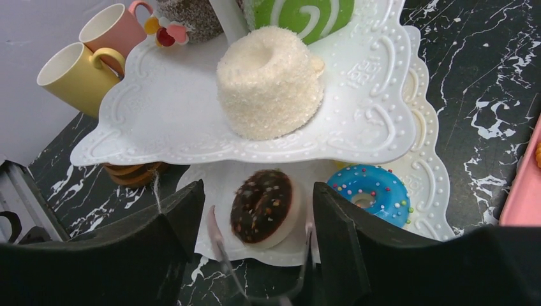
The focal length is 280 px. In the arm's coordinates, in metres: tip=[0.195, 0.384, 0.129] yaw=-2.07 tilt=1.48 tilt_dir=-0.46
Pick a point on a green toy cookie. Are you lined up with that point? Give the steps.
Green toy cookie: pixel (297, 17)
Going straight down, the gripper lands at: (309, 243)
Gap right in the image ≈ 0.042 m, after correcting for the viewing angle (in raw pixels, the point is left of the landing spot)
Gap up in the image ≈ 0.070 m
Image right, in the arm's axes = (cos(yaw), sin(yaw)) = (cos(-2.07), sin(-2.07)) = (-0.479, -0.878)
Image up, in the arm's axes = (-sin(yaw), cos(yaw)) = (0.878, -0.479)
Move = gap right × image right + gap up × image up = 0.042 × (-0.479, -0.878) + 0.070 × (0.878, -0.479) = (0.041, -0.070) m
Goal = tip + move = (0.195, 0.384) + (0.041, -0.070) = (0.236, 0.314) m
Distance to move = √(0.041² + (-0.070)²) = 0.081 m
Lined up (within 0.02 m)? 0.081 ≥ 0.02, so no
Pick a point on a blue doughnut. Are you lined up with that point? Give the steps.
Blue doughnut: pixel (361, 178)
Going straight down, the gripper lands at: (309, 243)
Gap right in the image ≈ 0.052 m
Gap up in the image ≈ 0.034 m
Image right, in the arm's axes = (cos(yaw), sin(yaw)) = (cos(-2.07), sin(-2.07)) = (-0.479, -0.878)
Image up, in the arm's axes = (-sin(yaw), cos(yaw)) = (0.878, -0.479)
Move = gap right × image right + gap up × image up = 0.052 × (-0.479, -0.878) + 0.034 × (0.878, -0.479) = (0.005, -0.062) m
Goal = tip + move = (0.195, 0.384) + (0.005, -0.062) = (0.200, 0.322) m
Distance to move = √(0.005² + (-0.062)²) = 0.062 m
Lined up (within 0.02 m)? 0.062 ≥ 0.02, so no
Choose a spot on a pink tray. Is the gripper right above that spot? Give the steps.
Pink tray: pixel (521, 213)
Going straight down, the gripper lands at: (309, 243)
Gap right in the image ≈ 0.152 m
Gap up in the image ≈ 0.002 m
Image right, in the arm's axes = (cos(yaw), sin(yaw)) = (cos(-2.07), sin(-2.07)) = (-0.479, -0.878)
Image up, in the arm's axes = (-sin(yaw), cos(yaw)) = (0.878, -0.479)
Move = gap right × image right + gap up × image up = 0.152 × (-0.479, -0.878) + 0.002 × (0.878, -0.479) = (-0.071, -0.134) m
Goal = tip + move = (0.195, 0.384) + (-0.071, -0.134) = (0.124, 0.250) m
Distance to move = √((-0.071)² + (-0.134)²) = 0.152 m
Lined up (within 0.02 m)? 0.152 ≥ 0.02, so no
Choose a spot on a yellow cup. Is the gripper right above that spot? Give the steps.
Yellow cup: pixel (76, 76)
Going straight down, the gripper lands at: (309, 243)
Gap right in the image ≈ -0.266 m
Gap up in the image ≈ 0.223 m
Image right, in the arm's axes = (cos(yaw), sin(yaw)) = (cos(-2.07), sin(-2.07)) = (-0.479, -0.878)
Image up, in the arm's axes = (-sin(yaw), cos(yaw)) = (0.878, -0.479)
Move = gap right × image right + gap up × image up = -0.266 × (-0.479, -0.878) + 0.223 × (0.878, -0.479) = (0.323, 0.127) m
Goal = tip + move = (0.195, 0.384) + (0.323, 0.127) = (0.518, 0.511) m
Distance to move = √(0.323² + 0.127²) = 0.347 m
Lined up (within 0.02 m)? 0.347 ≥ 0.02, so no
